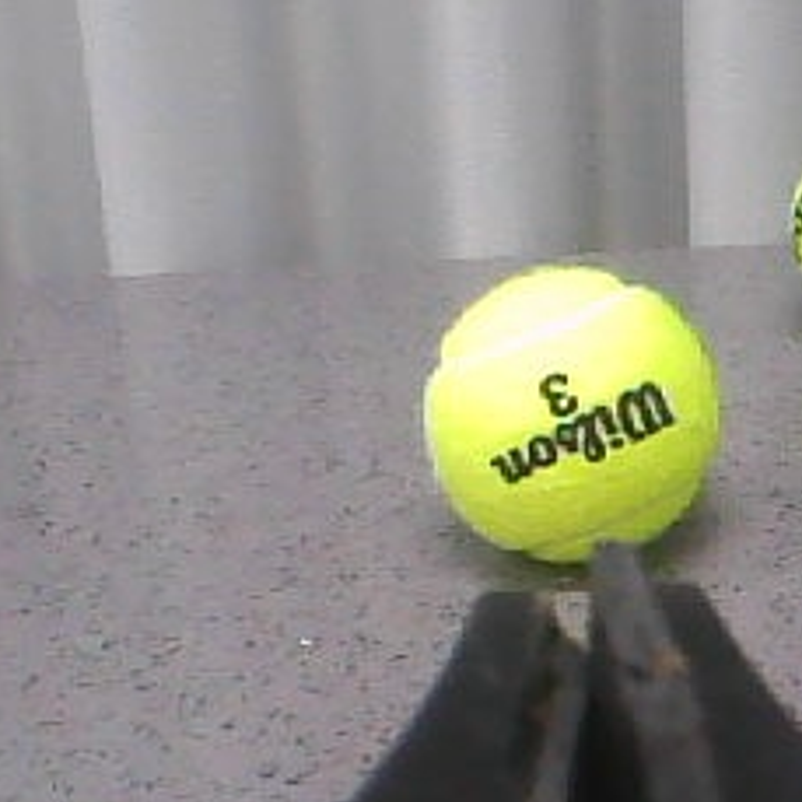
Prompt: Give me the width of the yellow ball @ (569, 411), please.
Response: about 0.067 m

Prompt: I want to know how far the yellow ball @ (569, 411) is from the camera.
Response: about 0.371 m

